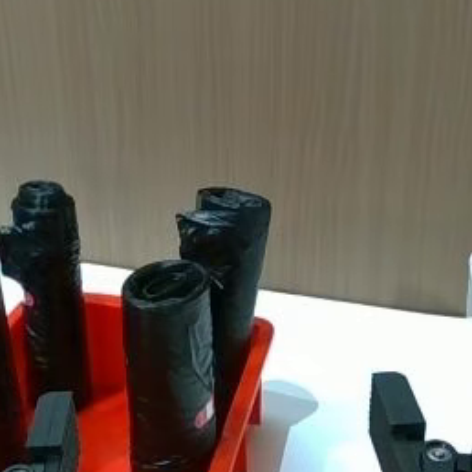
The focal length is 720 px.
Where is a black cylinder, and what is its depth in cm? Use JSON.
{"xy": [163, 295], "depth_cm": 33.6}
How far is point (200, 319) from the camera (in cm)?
33.7
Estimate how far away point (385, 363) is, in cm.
55.5
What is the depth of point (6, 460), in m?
0.40
